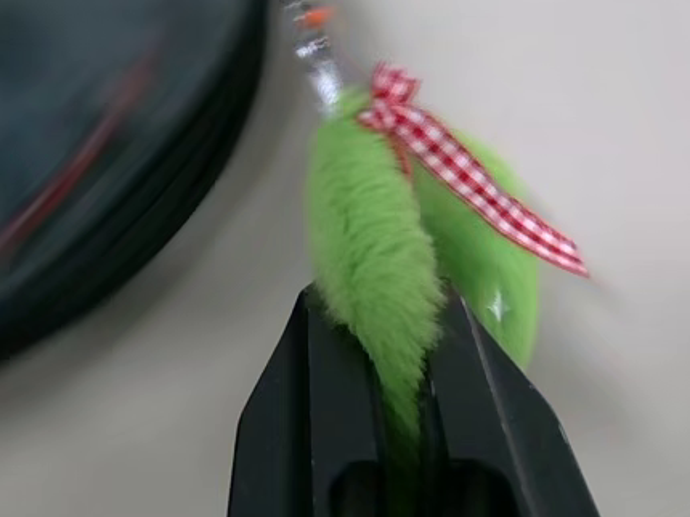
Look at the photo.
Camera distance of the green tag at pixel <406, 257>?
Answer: 74 millimeters
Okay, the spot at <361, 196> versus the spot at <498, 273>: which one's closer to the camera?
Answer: The spot at <361, 196>
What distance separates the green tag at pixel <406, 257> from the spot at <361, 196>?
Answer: 10 millimeters
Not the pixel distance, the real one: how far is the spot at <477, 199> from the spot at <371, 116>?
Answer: 30 millimeters
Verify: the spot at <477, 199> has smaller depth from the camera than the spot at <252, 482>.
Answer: No
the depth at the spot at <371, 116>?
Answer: 92 millimeters
